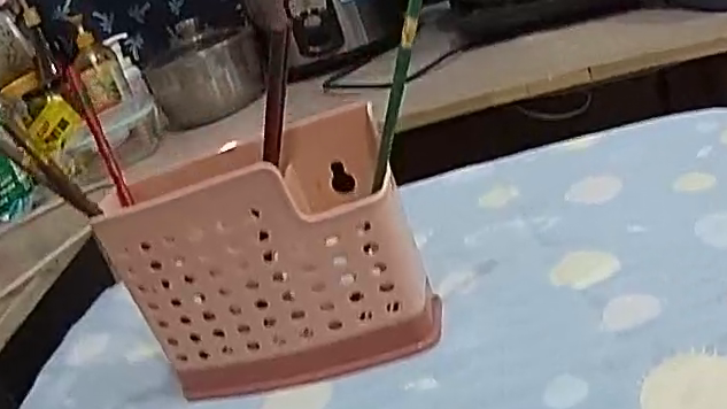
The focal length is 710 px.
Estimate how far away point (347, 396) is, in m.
0.423
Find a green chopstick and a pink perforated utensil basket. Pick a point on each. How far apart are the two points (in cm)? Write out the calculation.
Green chopstick: pixel (412, 18), depth ≈ 39.0 cm
Pink perforated utensil basket: pixel (265, 277), depth ≈ 41.9 cm
Gap across the image ≈ 17.2 cm
Depth gap = 41.9 - 39.0 = 2.9 cm
Total distance = √(gap across the image² + depth gap²) = √(17.2² + 2.9²) = 17.4 cm
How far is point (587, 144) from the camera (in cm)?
62.8
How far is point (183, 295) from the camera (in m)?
0.434
